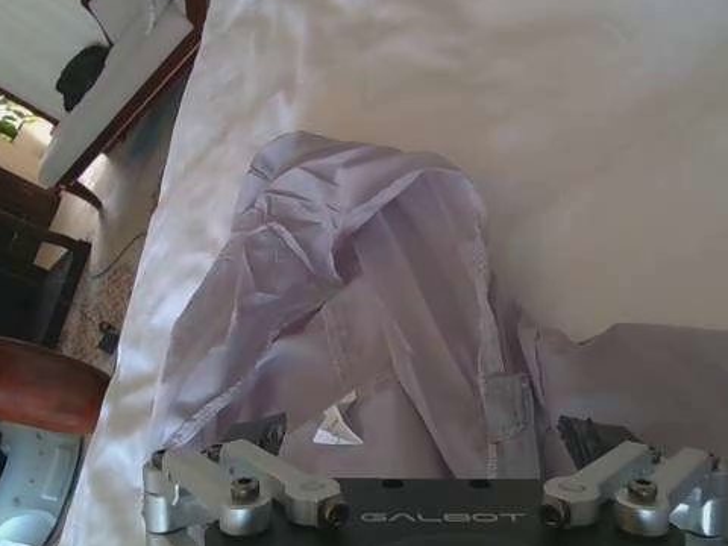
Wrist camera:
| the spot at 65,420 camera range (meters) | 0.767 |
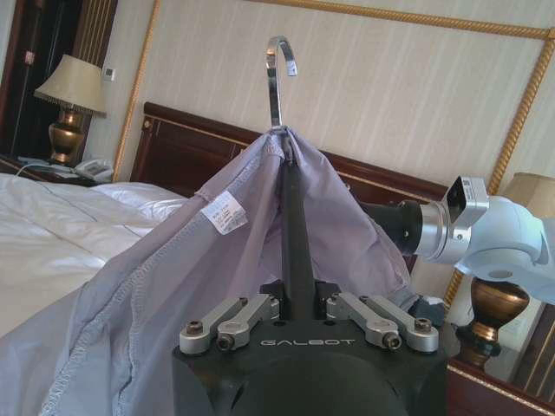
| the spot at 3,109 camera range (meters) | 3.028 |
